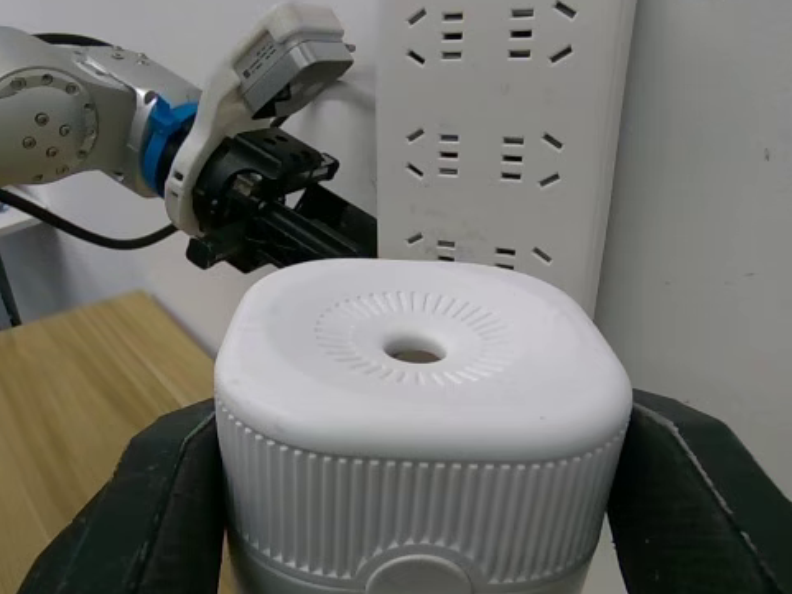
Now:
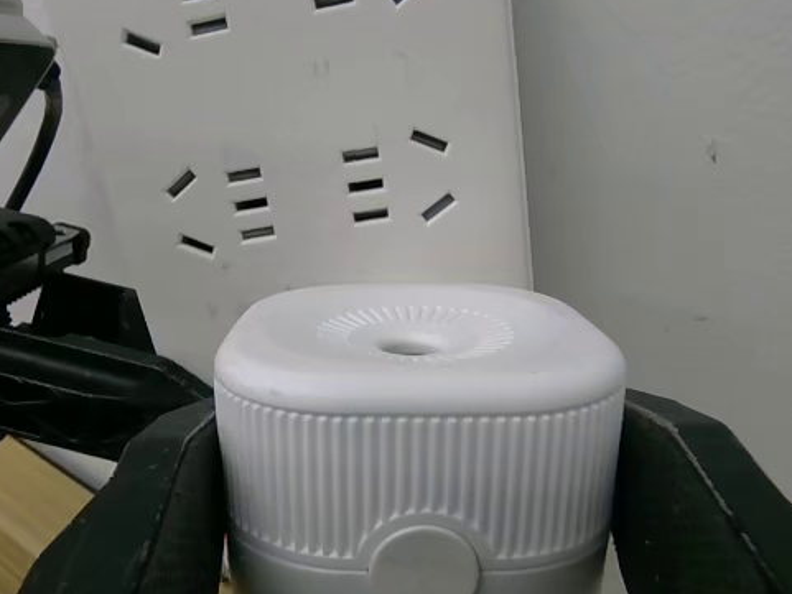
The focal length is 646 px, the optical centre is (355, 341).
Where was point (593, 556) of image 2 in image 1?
on the gripper
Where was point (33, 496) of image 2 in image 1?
hidden
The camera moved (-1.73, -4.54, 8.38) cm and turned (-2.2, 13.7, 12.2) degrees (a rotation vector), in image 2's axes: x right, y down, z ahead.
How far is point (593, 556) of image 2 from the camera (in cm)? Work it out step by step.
In image 1: it moves with the camera, so can't triangulate
Depth by eye ≈ 8.2 cm
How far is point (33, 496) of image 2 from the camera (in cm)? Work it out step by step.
In image 1: hidden, so can't triangulate
Depth by eye ≈ 43.8 cm
